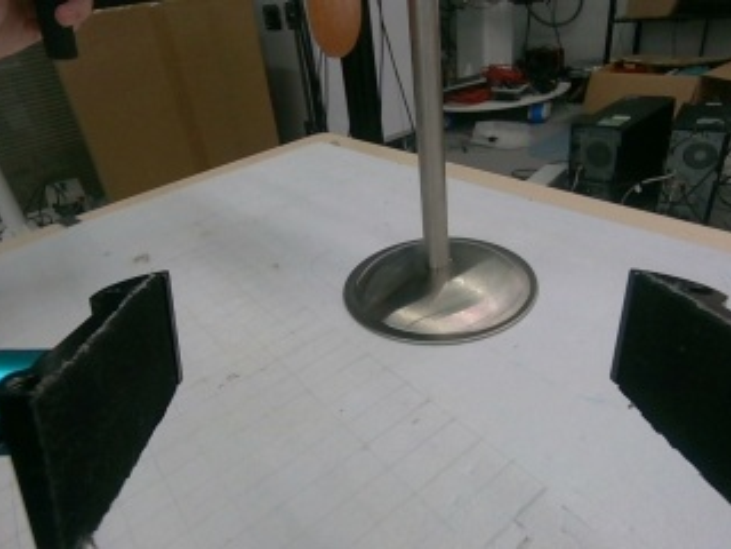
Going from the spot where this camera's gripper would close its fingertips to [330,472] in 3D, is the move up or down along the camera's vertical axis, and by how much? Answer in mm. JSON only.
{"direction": "down", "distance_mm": 95}

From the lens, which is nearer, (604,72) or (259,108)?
(259,108)

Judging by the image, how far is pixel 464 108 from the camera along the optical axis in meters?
2.901

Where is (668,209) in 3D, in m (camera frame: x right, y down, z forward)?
(0.956, -0.206, 1.609)

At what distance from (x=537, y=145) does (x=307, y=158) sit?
2132 mm

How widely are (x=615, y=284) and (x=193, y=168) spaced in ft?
6.205

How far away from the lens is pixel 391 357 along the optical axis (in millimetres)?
325

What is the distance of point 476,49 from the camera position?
3.158 m

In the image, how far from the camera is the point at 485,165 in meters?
2.406

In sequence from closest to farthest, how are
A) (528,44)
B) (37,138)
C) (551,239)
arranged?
(551,239), (37,138), (528,44)

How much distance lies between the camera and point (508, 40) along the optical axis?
3187 mm

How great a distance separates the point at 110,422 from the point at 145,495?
22.2 centimetres

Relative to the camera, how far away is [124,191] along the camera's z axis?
6.178 ft

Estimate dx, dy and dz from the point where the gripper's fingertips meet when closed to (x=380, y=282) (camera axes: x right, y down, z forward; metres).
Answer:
(0.008, 0.000, 0.282)

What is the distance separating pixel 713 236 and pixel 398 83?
5.781 feet

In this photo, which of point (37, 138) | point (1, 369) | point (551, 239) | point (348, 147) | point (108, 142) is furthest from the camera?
point (37, 138)

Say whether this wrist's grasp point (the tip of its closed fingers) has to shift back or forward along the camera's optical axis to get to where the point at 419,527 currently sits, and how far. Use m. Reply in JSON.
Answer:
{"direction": "forward", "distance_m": 0.112}

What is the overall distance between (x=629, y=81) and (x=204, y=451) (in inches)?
104.07

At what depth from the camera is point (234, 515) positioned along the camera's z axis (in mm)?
240

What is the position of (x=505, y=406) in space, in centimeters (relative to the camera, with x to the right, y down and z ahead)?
(7.8, 7.3, 28.0)

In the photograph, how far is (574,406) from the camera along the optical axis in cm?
27.4

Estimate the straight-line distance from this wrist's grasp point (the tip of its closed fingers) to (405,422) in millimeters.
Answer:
183

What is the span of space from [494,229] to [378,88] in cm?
122.9

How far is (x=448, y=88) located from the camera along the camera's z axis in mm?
3089

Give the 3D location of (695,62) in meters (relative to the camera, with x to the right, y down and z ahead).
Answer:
(1.603, -1.029, 2.474)

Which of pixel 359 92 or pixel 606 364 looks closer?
pixel 606 364
